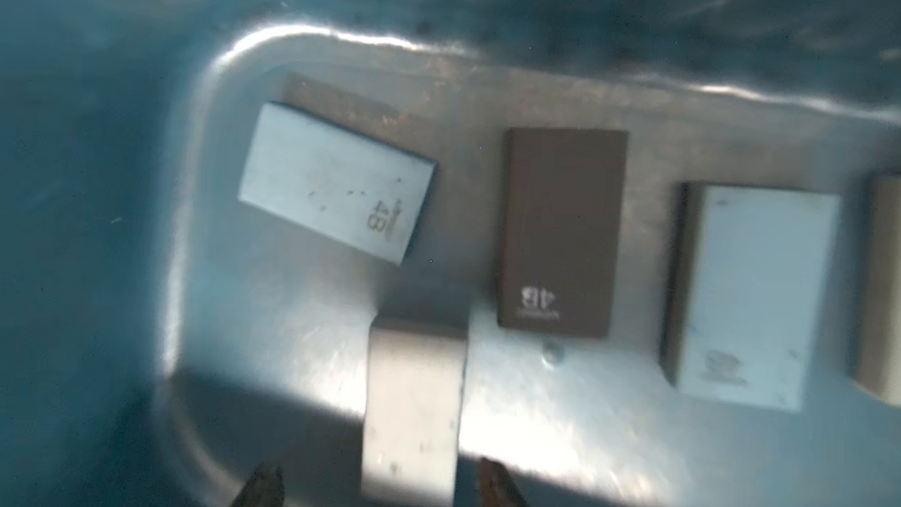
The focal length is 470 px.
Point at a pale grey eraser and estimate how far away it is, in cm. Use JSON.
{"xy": [411, 414], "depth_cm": 11.9}
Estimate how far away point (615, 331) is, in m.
0.12
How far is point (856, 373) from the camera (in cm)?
10.5
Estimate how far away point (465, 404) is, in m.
0.13
